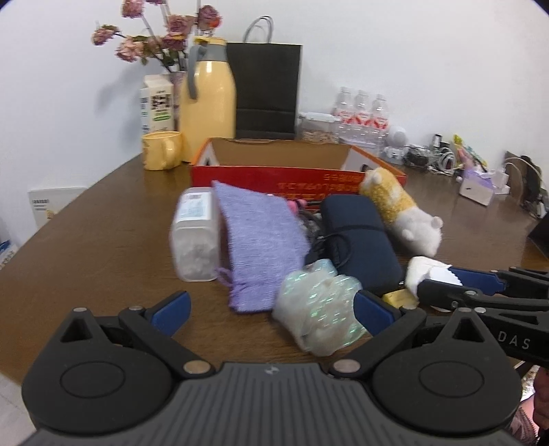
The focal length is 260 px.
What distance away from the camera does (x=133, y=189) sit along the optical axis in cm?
42.9

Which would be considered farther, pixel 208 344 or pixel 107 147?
pixel 107 147

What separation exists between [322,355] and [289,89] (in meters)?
0.66

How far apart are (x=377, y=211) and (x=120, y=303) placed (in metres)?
0.30

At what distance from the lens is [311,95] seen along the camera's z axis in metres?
0.74

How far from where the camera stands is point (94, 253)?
0.837 ft

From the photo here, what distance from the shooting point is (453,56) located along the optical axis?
626 millimetres

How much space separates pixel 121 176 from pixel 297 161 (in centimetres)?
40.0

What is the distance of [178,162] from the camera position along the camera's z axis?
21.68 inches

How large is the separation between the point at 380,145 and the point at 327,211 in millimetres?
634

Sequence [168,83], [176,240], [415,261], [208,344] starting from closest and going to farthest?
1. [208,344]
2. [176,240]
3. [415,261]
4. [168,83]

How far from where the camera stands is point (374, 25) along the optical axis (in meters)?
0.60

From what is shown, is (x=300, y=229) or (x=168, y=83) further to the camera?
(x=168, y=83)

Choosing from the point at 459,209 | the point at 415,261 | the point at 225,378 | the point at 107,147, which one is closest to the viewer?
the point at 225,378

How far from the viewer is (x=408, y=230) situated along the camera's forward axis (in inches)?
10.97

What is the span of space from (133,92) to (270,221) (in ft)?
2.59

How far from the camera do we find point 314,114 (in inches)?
26.92

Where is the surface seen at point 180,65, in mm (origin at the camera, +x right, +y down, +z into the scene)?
(-256, -457, 577)

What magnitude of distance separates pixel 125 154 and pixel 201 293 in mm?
810

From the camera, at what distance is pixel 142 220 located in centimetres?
33.2

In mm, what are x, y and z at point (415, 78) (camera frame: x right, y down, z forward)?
(507, -538, 690)

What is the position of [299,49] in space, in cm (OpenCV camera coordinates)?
(7.2, -48.4, 56.3)

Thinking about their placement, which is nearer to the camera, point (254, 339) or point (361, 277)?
point (254, 339)
